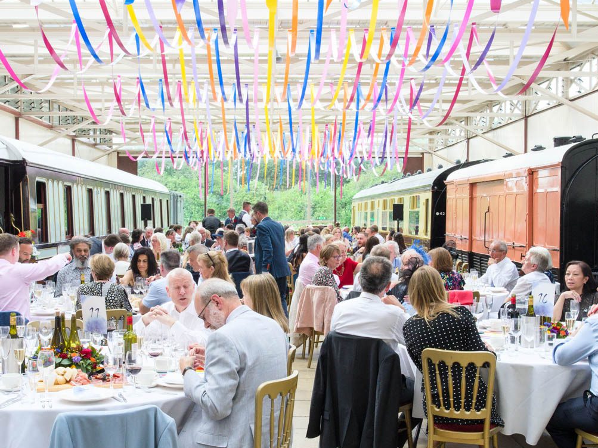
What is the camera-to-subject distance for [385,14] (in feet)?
47.2

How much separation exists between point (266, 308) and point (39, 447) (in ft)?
4.45

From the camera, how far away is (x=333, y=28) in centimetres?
1530

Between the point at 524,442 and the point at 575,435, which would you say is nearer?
the point at 575,435

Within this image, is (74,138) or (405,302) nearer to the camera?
(405,302)

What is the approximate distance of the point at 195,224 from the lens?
17.3m

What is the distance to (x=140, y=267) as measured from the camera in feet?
24.2

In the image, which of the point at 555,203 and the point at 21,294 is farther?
the point at 555,203

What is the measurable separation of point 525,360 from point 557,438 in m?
0.53

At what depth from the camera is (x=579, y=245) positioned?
9929mm

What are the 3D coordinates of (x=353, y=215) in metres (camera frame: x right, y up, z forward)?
(2.47, 0.37, 34.26)

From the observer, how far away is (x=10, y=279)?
614 centimetres

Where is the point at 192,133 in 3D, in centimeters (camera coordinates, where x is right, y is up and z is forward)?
(-393, 331, 2754)

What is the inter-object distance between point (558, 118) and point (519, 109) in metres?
3.27

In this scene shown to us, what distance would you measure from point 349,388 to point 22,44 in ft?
42.4

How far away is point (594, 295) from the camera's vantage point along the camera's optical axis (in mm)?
6655

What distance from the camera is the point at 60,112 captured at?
2185 centimetres

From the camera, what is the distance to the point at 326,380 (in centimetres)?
460

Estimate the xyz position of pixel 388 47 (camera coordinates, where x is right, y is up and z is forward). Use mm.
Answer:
(1931, 3822, 16458)

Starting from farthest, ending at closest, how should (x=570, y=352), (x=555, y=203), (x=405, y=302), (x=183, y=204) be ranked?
1. (x=183, y=204)
2. (x=555, y=203)
3. (x=405, y=302)
4. (x=570, y=352)

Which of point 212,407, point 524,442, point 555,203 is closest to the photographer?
point 212,407

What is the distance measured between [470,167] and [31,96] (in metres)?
10.1

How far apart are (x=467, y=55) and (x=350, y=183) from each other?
90.7ft
